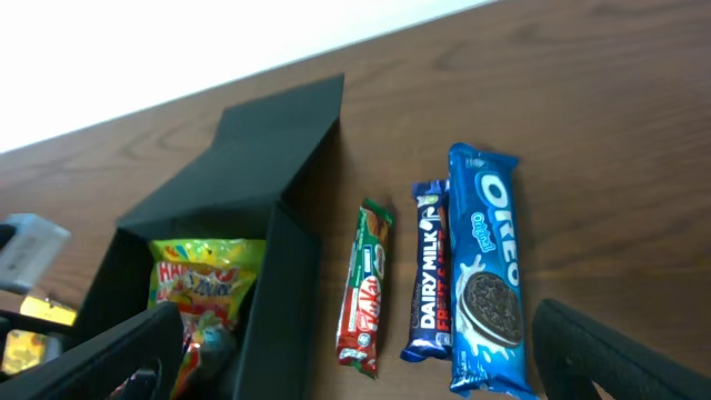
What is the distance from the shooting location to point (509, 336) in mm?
217

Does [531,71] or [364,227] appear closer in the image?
[364,227]

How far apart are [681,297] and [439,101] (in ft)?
0.849

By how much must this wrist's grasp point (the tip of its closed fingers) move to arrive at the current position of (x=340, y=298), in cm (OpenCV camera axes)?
(-1.0, 5.3, 22.1)

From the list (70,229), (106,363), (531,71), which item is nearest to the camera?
(106,363)

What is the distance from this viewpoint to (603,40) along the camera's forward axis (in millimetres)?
344

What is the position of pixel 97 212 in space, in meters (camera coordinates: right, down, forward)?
(-0.383, 0.022, 0.537)

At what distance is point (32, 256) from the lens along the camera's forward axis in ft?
0.672

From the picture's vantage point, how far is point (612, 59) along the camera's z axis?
32.9 cm

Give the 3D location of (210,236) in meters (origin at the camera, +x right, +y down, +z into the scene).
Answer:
(-0.141, 0.038, 0.358)

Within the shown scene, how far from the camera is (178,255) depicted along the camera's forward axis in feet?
1.189

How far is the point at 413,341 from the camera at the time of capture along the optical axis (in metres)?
0.256

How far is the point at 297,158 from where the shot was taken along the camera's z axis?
0.353 metres

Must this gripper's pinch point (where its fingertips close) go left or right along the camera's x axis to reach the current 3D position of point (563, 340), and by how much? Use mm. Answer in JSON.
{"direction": "right", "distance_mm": 48}

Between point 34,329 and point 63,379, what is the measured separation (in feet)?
0.866

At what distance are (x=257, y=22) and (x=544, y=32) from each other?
14.38 inches

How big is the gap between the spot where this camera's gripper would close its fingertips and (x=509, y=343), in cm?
16.1

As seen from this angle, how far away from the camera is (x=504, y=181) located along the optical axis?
27.8 centimetres

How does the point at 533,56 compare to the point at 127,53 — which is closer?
the point at 533,56

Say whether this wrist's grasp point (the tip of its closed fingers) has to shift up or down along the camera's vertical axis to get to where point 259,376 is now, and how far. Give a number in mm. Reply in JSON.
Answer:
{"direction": "down", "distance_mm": 86}

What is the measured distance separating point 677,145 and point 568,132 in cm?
7.3

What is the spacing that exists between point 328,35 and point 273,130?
159 mm

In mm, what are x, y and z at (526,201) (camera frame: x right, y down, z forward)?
(143, 3, 295)

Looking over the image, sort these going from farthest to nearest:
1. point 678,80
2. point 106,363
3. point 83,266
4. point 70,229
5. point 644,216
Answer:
1. point 70,229
2. point 83,266
3. point 678,80
4. point 644,216
5. point 106,363

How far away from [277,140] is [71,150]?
20.59 inches

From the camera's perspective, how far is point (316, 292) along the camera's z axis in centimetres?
32.5

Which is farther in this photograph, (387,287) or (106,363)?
(387,287)
